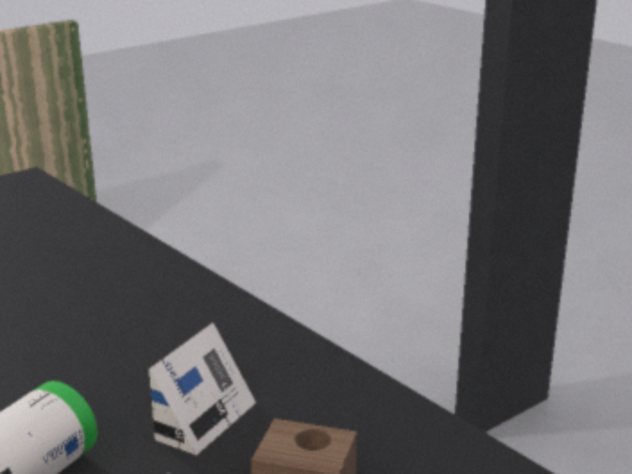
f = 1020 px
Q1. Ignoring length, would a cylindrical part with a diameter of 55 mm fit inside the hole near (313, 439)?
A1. no

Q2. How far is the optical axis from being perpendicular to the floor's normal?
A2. 24°

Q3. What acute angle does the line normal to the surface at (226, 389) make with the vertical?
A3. 59°

